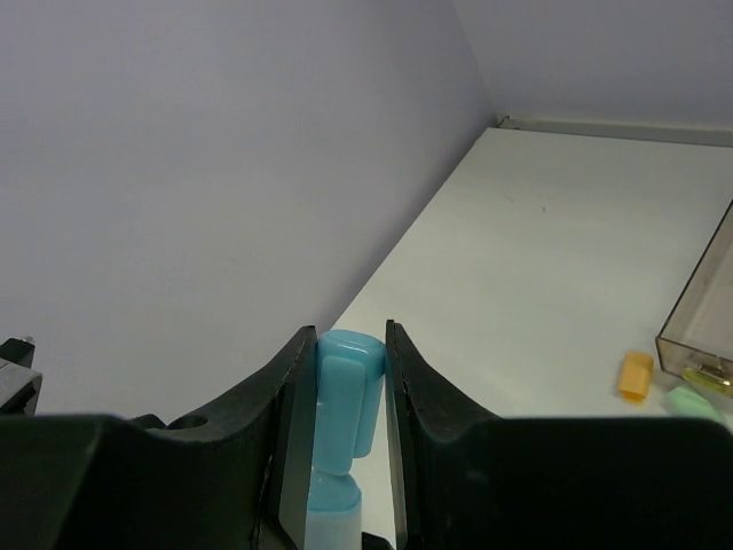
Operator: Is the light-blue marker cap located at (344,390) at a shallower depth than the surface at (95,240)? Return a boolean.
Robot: true
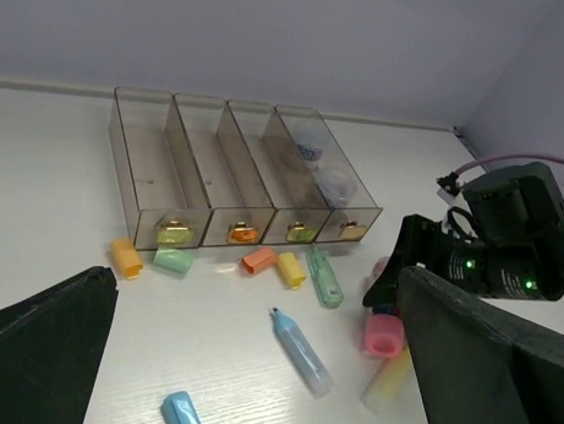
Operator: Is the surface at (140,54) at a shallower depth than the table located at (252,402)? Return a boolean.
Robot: false
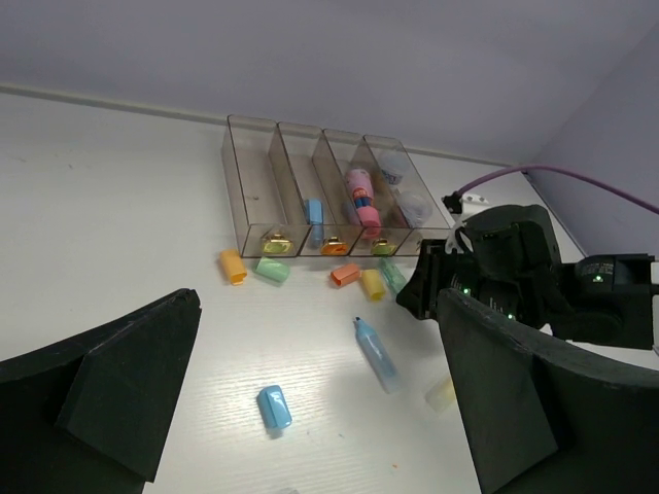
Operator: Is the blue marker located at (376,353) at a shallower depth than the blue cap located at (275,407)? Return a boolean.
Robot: false
